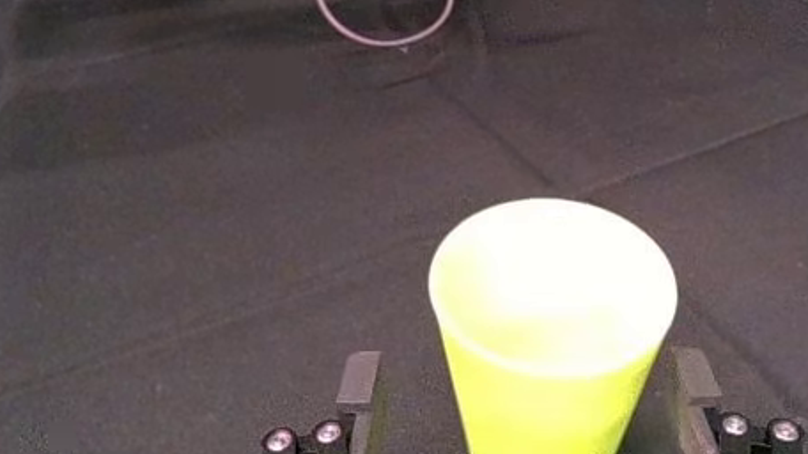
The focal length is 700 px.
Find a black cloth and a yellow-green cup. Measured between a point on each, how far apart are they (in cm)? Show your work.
Black cloth: pixel (227, 195), depth: about 34.0 cm
Yellow-green cup: pixel (553, 297), depth: about 21.5 cm
Gap in the image plane: about 14.8 cm
Depth gap = 34.0 - 21.5 = 12.5 cm
Straight-line distance = sqrt(gap in the image plane^2 + depth gap^2) = sqrt(14.8^2 + 12.5^2) = 19.4 cm
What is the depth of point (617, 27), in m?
0.499
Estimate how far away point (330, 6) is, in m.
0.528
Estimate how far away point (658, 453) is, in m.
0.226
